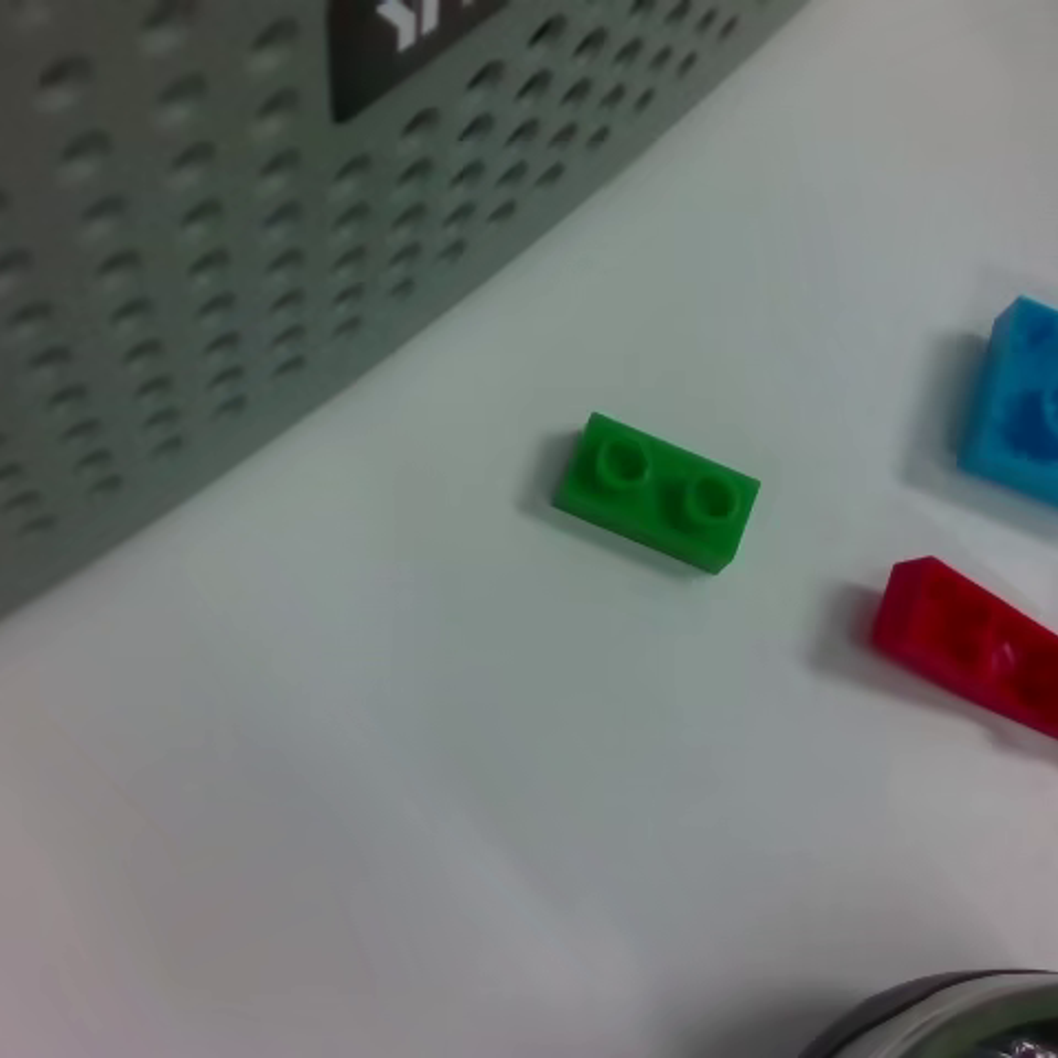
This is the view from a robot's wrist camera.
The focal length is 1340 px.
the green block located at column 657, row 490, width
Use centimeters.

~1.8 cm.

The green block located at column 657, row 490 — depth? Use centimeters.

~22.5 cm.

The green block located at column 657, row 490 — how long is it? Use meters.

~0.031 m.

